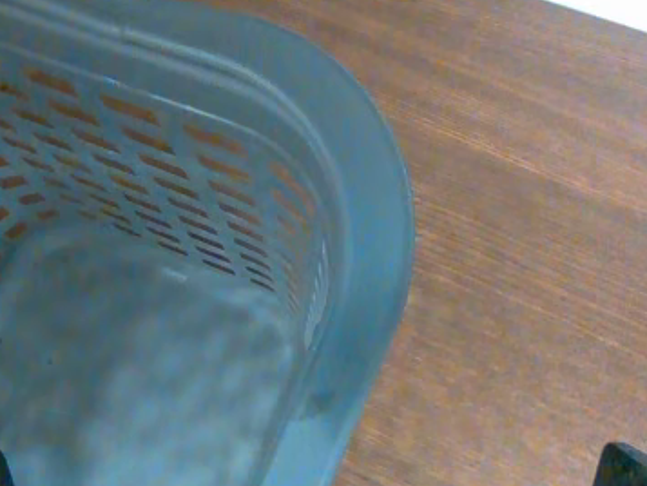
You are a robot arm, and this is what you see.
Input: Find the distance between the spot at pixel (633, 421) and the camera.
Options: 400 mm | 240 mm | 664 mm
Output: 400 mm
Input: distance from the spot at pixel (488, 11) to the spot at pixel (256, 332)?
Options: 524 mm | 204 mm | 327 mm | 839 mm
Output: 327 mm
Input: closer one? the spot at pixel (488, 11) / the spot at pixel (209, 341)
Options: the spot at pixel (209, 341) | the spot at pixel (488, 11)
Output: the spot at pixel (209, 341)
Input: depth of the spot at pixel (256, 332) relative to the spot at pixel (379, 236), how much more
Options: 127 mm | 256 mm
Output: 256 mm
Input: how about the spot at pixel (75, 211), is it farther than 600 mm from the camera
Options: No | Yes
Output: No
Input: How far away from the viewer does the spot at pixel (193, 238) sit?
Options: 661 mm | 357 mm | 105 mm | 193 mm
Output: 357 mm
